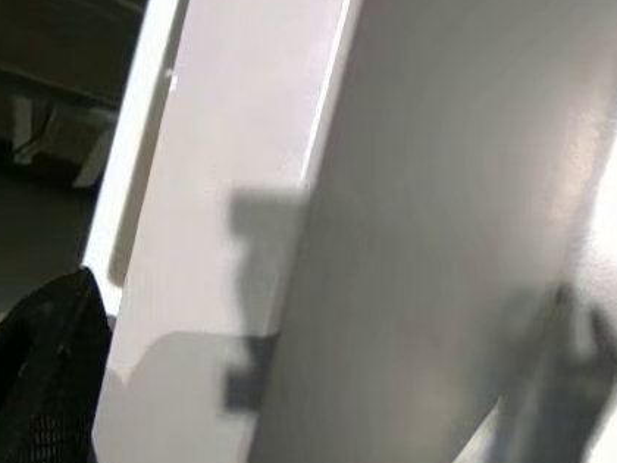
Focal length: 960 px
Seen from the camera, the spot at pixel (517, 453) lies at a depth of 88 cm.
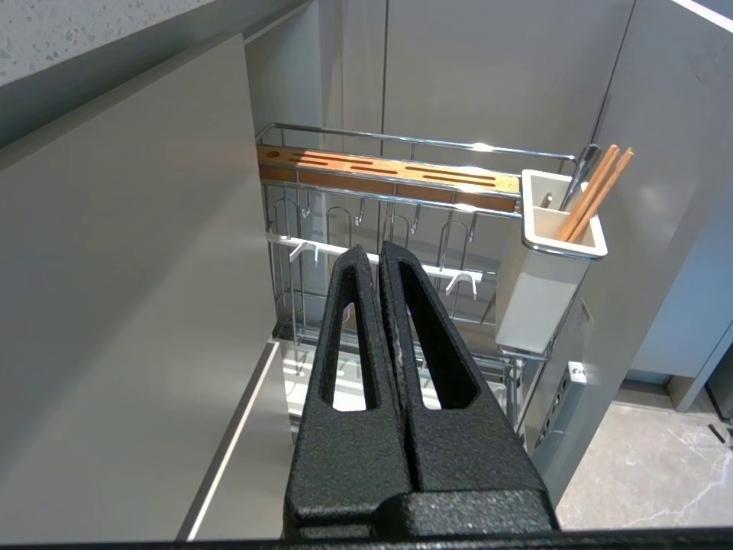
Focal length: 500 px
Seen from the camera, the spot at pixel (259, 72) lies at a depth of 71 cm.
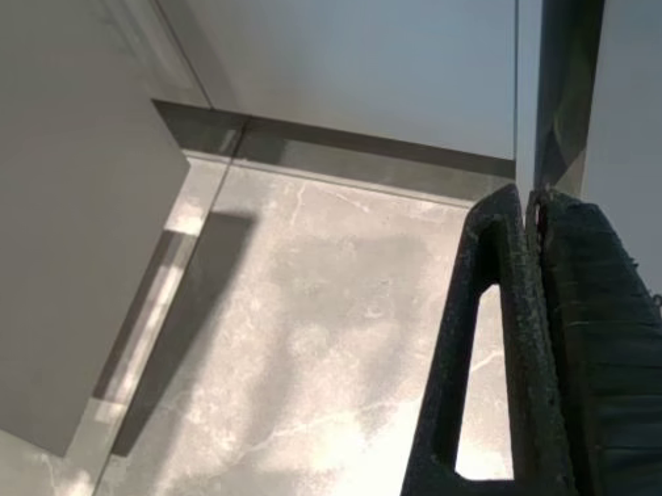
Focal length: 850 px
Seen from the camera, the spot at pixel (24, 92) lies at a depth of 63 cm.
